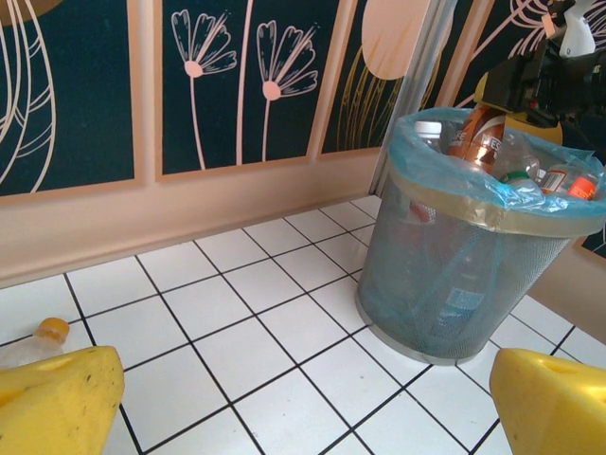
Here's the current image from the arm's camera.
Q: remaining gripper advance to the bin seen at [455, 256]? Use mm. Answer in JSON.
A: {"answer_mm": 303}
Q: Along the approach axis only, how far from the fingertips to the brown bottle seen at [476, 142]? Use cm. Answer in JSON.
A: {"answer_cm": 39.1}
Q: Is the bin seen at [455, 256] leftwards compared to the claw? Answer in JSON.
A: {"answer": false}
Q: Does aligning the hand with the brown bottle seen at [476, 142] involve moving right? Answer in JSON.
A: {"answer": true}
